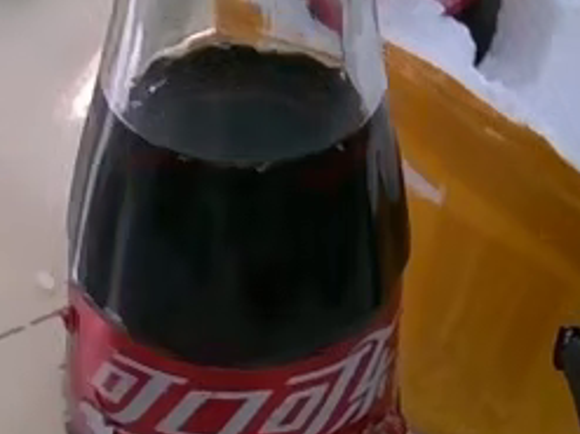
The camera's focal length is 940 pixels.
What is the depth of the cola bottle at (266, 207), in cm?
13.3
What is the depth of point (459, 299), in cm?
19.0
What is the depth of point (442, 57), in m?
0.17
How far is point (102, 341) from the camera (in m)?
0.14
